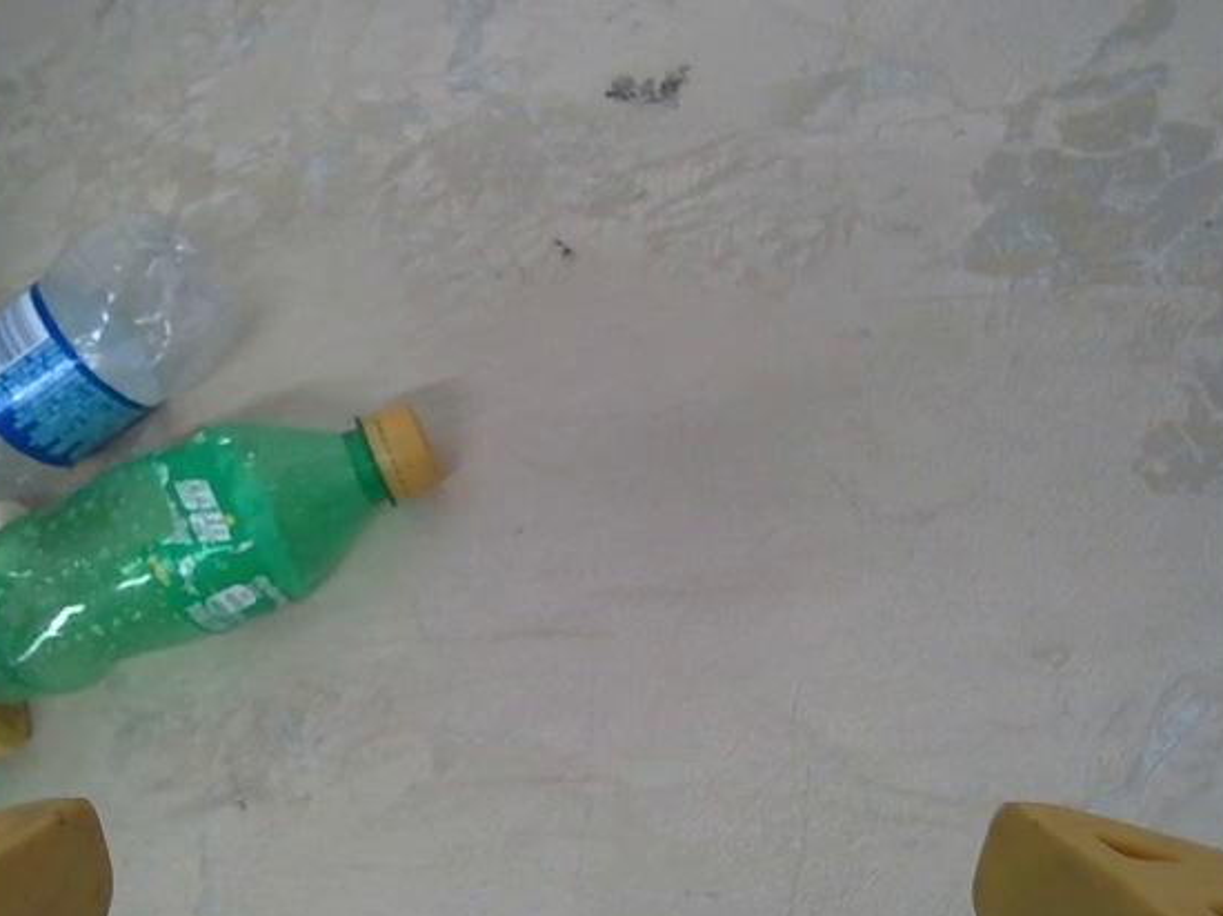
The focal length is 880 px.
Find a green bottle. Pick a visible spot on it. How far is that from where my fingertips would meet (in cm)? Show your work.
Where the fingertips would meet: at (541, 844), depth ≈ 9.4 cm
Green bottle: at (221, 528), depth ≈ 25.8 cm
Ahead = object depth − fingertip depth = 25.8 − 9.4 = 16.4 cm
Right of the fingertips ≈ -9.3 cm
Down from the fingertips ≈ -3.4 cm
Total distance = √(ahead² + right² + down²) = √(16.4² + (-9.3)² + (-3.4)²) = 19.2 cm
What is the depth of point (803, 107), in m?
0.308
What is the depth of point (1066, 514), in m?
0.244
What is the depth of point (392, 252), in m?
0.338
